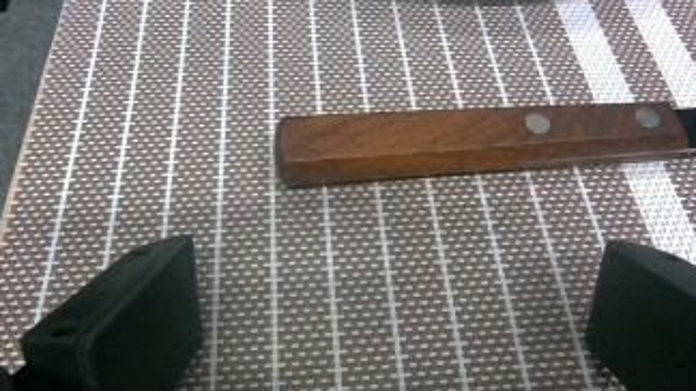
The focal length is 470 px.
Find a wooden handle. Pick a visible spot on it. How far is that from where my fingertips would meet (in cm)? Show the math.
Where the fingertips would meet: at (392, 278), depth: about 11.4 cm
Wooden handle: at (372, 145), depth: about 10.7 cm
Forward = object depth - fingertip depth = 10.7 - 11.4 = -0.7 cm
Right of the fingertips: about -0.5 cm
Down from the fingertips: about -3.1 cm
Straight-line distance = sqrt(forward^2 + right^2 + down^2) = sqrt((-0.7)^2 + (-0.5)^2 + (-3.1)^2) = 3.2 cm
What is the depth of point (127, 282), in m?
0.072
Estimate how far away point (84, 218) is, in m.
0.112
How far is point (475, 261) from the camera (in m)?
0.108
